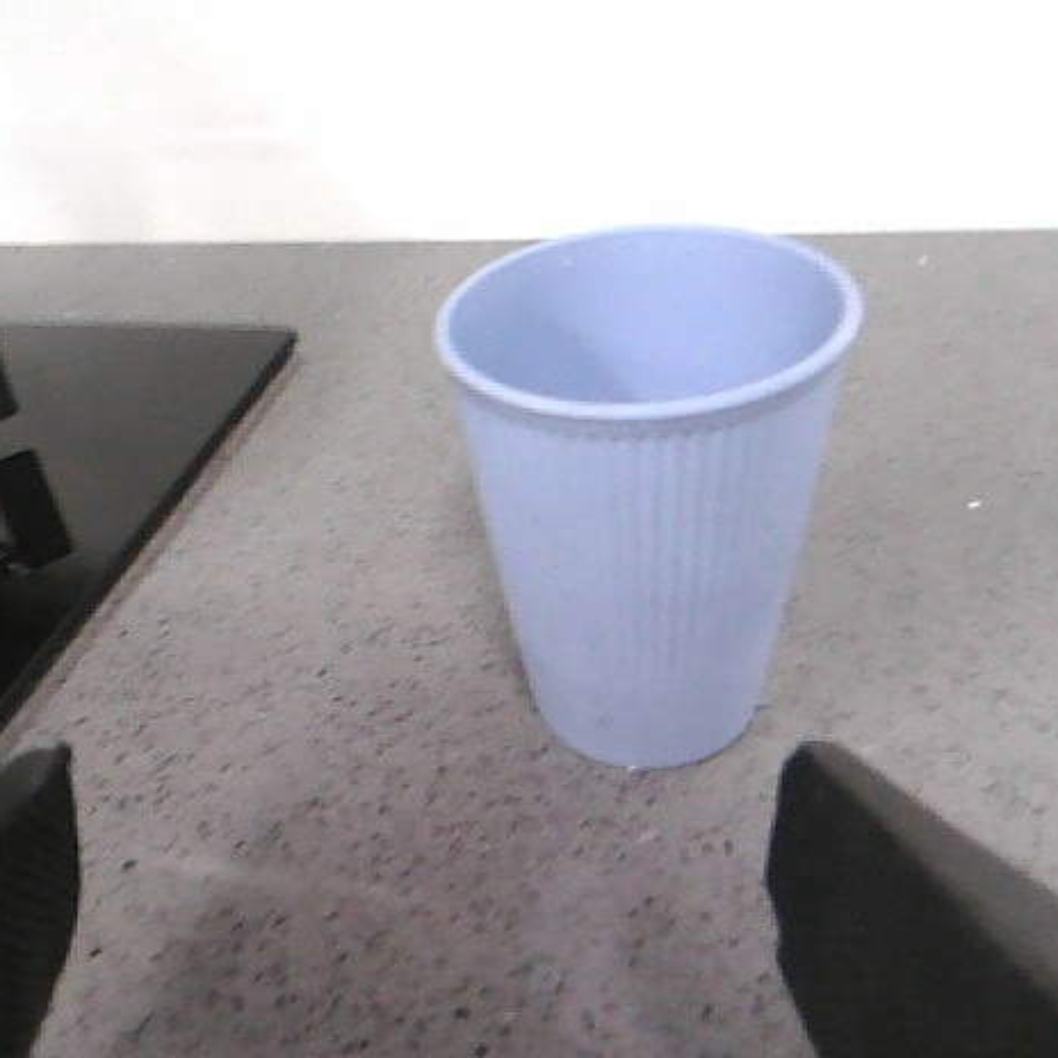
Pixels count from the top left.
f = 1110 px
Based on the photo, the length of the ribbed light blue cup @ (x=646, y=375) is estimated at one hundred twenty millimetres.
A grasp on the ribbed light blue cup @ (x=646, y=375) requires a jaw opening of about seventy millimetres.
The distance from the camera to the ribbed light blue cup @ (x=646, y=375) comes out to two hundred seventy millimetres.
